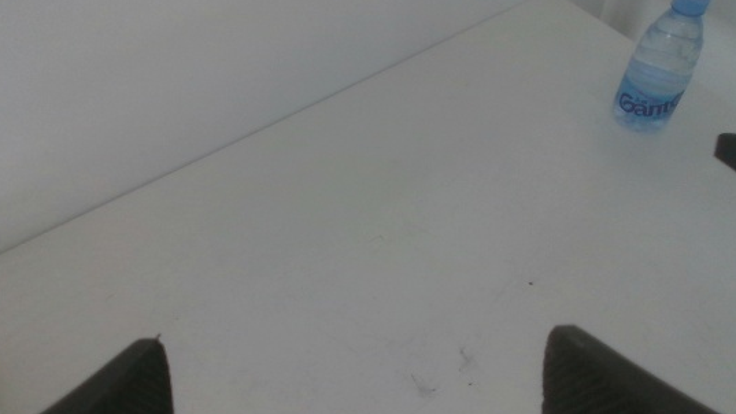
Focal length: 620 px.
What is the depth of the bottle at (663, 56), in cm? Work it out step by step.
Real size ≈ 6.1 cm
Edge pixels: (638, 44), (692, 71)
Size in pixels = √((692 - 638)² + (71 - 44)²) = 60 px
Distance from the camera = focal length · real size / size in pixels = 620 · 6.1 / 60 = 63.0 cm
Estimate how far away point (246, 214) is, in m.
0.68
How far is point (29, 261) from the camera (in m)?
0.66
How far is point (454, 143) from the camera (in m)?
0.72
